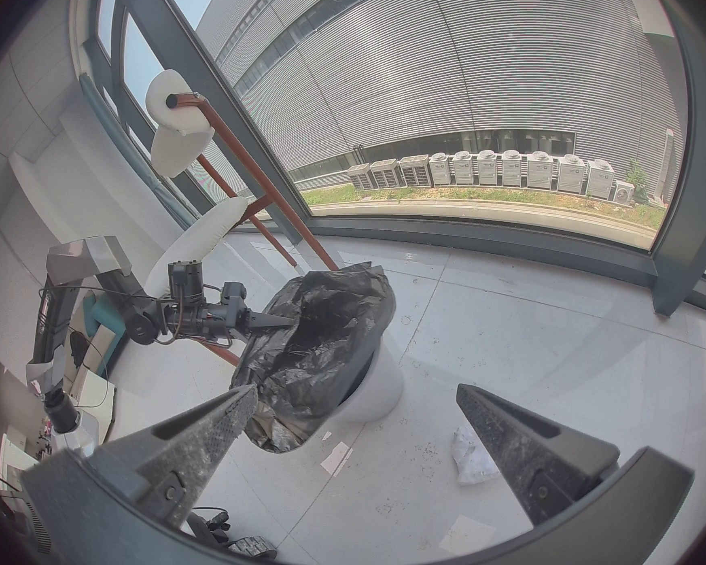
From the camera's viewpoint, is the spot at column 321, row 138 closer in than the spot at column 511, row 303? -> no
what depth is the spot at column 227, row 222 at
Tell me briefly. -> The depth is 42.2 centimetres.
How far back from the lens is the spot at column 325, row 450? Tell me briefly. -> That's 41.9 centimetres.
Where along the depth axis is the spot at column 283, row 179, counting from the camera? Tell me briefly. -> Maybe 95.4 centimetres.
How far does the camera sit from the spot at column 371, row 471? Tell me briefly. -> About 35.2 centimetres from the camera.
